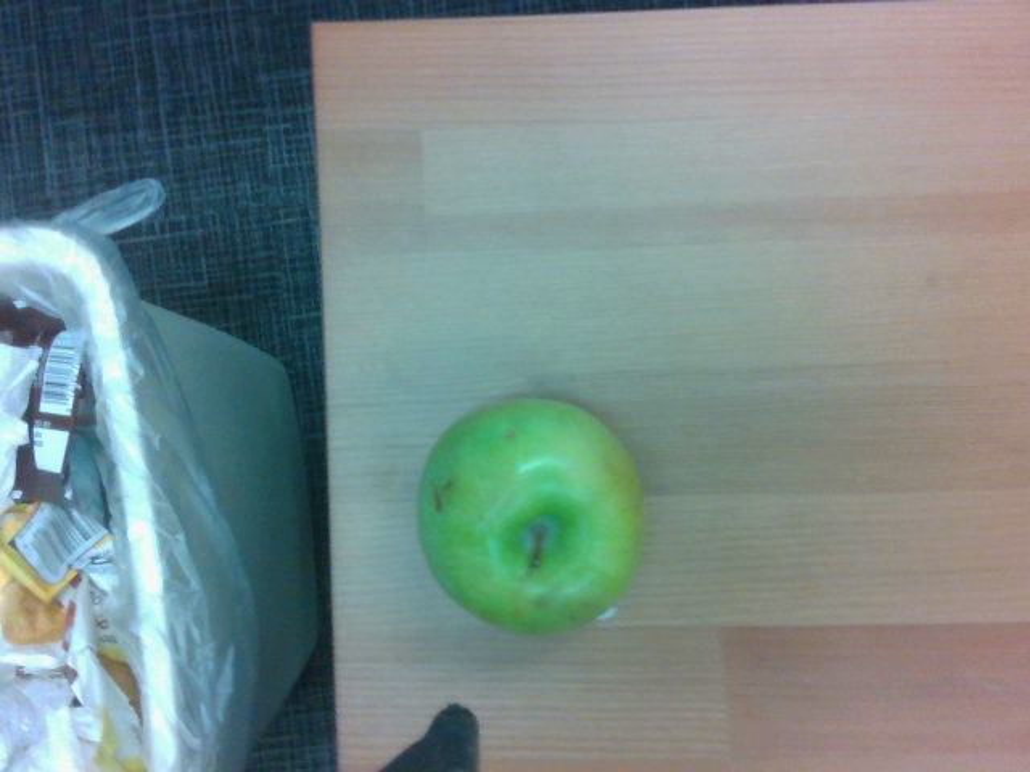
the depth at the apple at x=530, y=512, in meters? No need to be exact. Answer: 0.28
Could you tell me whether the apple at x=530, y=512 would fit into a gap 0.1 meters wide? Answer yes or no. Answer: Yes.
